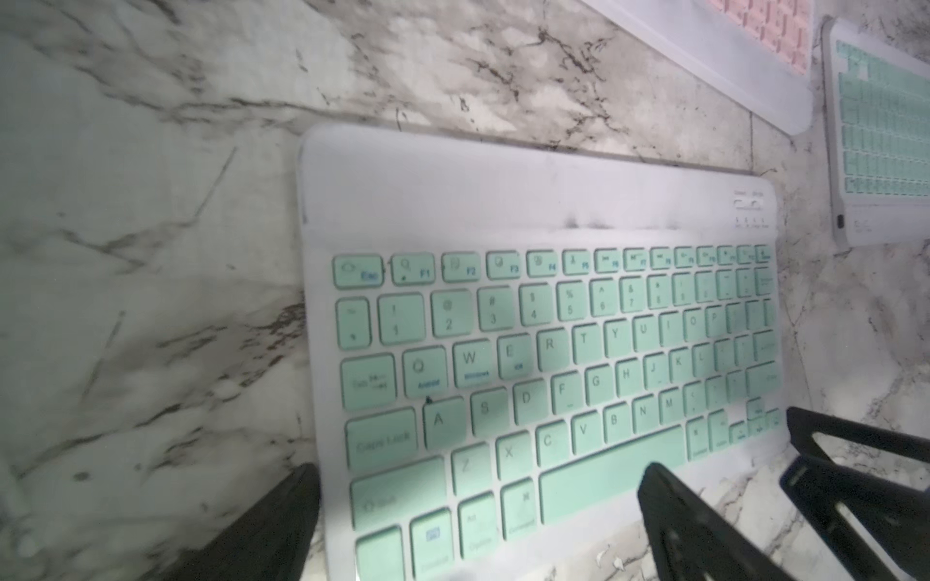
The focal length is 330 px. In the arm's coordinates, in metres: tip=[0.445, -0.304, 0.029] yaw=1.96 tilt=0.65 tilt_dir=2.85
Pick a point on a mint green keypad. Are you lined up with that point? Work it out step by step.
Mint green keypad: at (548, 352)
Spot straight below the gripper: (460, 463)
Offset right in the image ≈ 0.034 m
Offset up in the image ≈ 0.031 m
Image right, in the arm's axes = (cos(yaw), sin(yaw)) = (cos(1.96), sin(1.96)) = (-0.379, 0.925)
Image up, in the arm's axes = (-sin(yaw), cos(yaw)) = (-0.925, -0.379)
Move = offset right × image right + offset up × image up = 0.034 × (-0.379, 0.925) + 0.031 × (-0.925, -0.379) = (-0.042, 0.020) m
New position = tip + move = (0.445, -0.304) + (-0.042, 0.020) = (0.403, -0.284) m
Length of the move = √((-0.042)² + 0.020²) = 0.047 m
Lined up (within 0.02 m)? 0.047 ≥ 0.02, so no
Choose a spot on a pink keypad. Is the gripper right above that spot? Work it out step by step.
Pink keypad: at (754, 46)
Spot straight below the gripper: (460, 463)
Offset right in the image ≈ 0.178 m
Offset up in the image ≈ 0.183 m
Image right, in the arm's axes = (cos(yaw), sin(yaw)) = (cos(1.96), sin(1.96)) = (-0.379, 0.925)
Image up, in the arm's axes = (-sin(yaw), cos(yaw)) = (-0.925, -0.379)
Move = offset right × image right + offset up × image up = 0.178 × (-0.379, 0.925) + 0.183 × (-0.925, -0.379) = (-0.237, 0.095) m
New position = tip + move = (0.445, -0.304) + (-0.237, 0.095) = (0.208, -0.209) m
Length of the move = √((-0.237)² + 0.095²) = 0.255 m
Lined up (within 0.02 m)? 0.255 ≥ 0.02, so no
